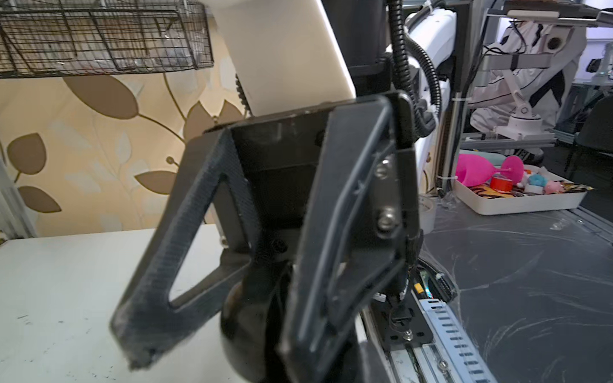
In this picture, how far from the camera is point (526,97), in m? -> About 1.025 metres.
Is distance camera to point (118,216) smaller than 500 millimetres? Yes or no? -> No.
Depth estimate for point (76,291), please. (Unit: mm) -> It's roughly 495 millimetres from the lens.
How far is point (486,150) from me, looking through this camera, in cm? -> Around 104.3 centimetres.
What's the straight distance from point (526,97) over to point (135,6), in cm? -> About 123.1 centimetres apart.
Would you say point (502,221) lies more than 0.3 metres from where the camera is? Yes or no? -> Yes.
